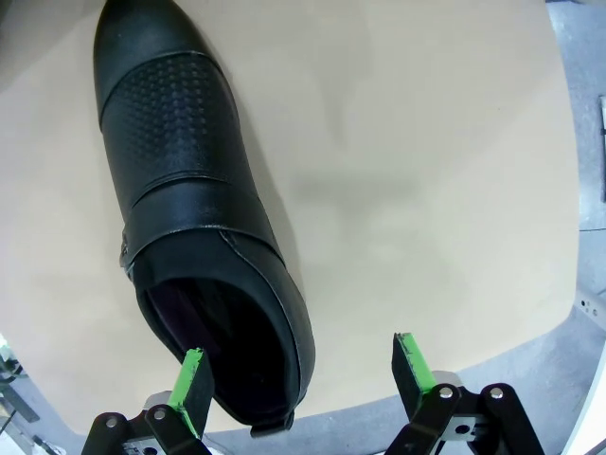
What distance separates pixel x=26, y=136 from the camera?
It's about 20.2 cm away.
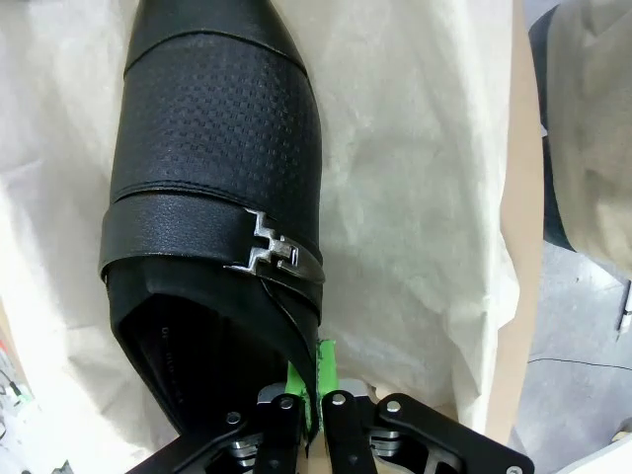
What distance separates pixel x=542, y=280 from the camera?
It's about 118.9 cm away.
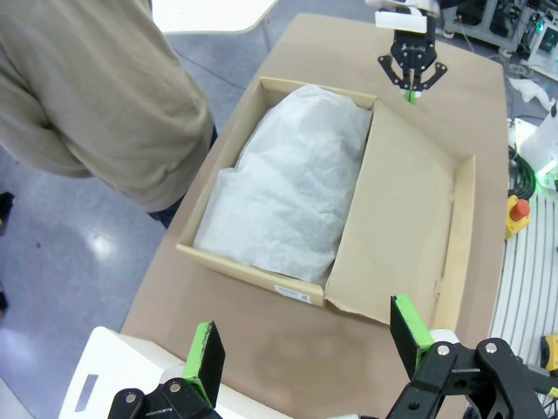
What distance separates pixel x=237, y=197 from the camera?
It's about 43.5 cm away.
